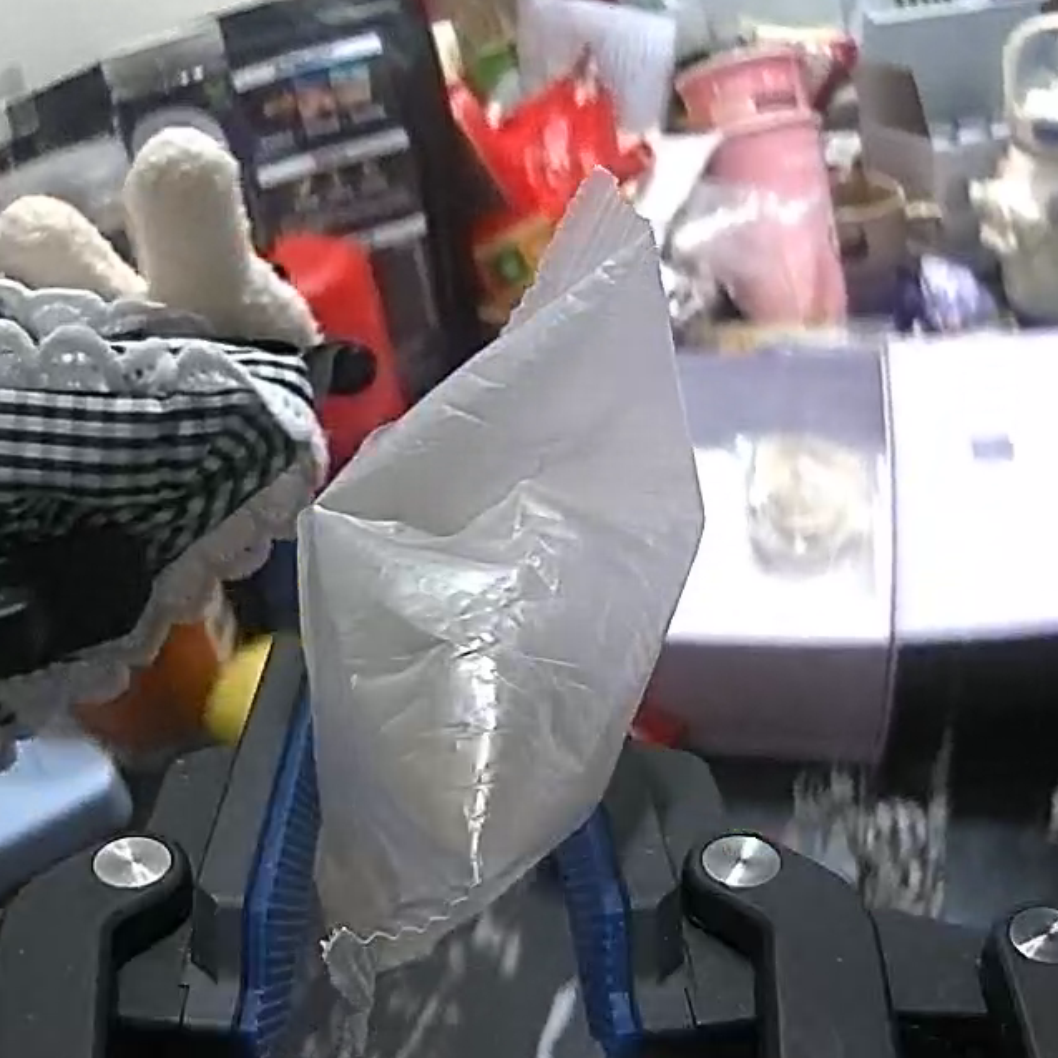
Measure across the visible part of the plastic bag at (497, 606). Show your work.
Physical size: about 3.3 cm
Opposite edges: (344, 474), (630, 720)
Size in the image = sqrt((630 - 344)^2 + (720 - 474)^2) = 377 px
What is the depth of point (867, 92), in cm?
66.0
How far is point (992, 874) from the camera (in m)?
0.276
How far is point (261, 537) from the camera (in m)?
0.171
